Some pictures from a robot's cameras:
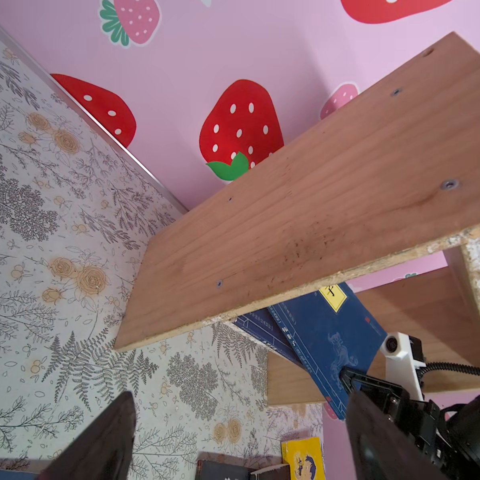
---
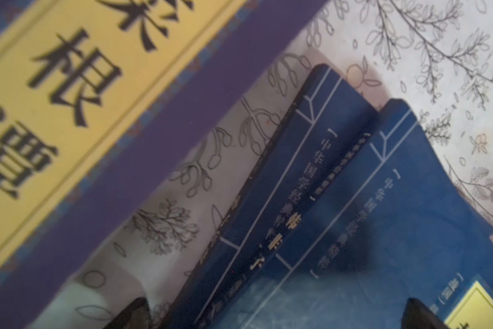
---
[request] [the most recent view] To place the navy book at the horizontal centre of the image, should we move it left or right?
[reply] Left
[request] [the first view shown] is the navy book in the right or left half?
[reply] Right
